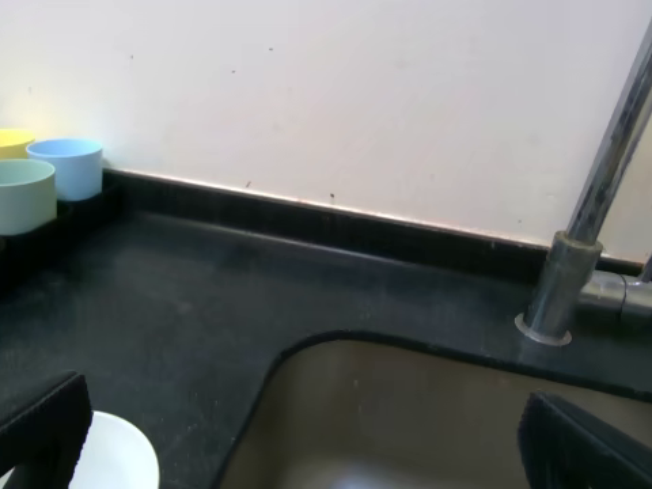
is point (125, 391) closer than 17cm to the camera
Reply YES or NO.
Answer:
NO
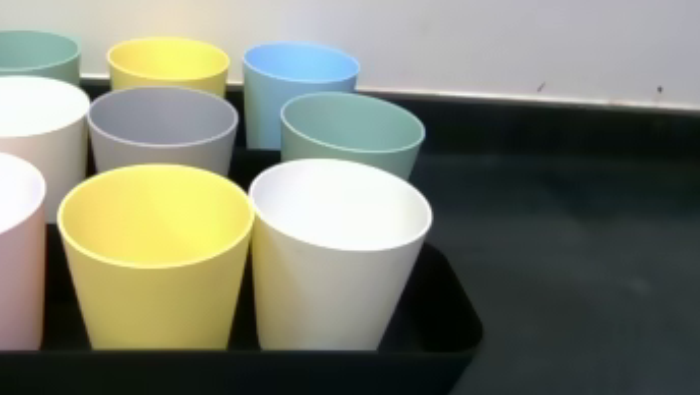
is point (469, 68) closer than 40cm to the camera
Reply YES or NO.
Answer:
NO
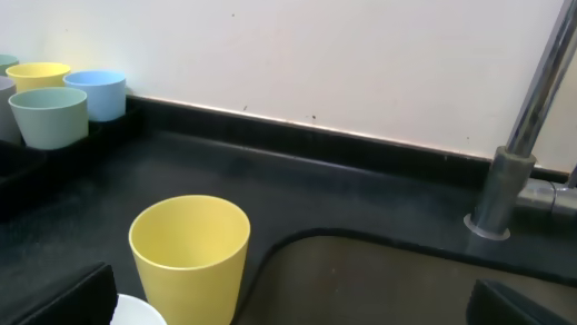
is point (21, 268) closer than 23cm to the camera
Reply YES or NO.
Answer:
NO
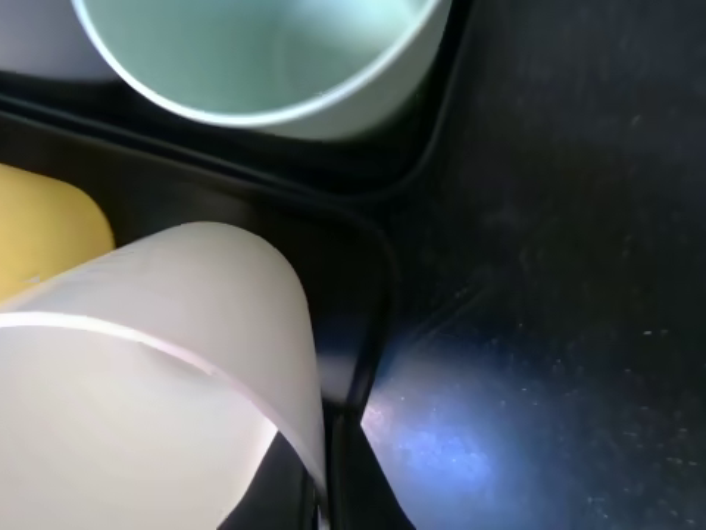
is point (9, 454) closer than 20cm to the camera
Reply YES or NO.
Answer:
YES
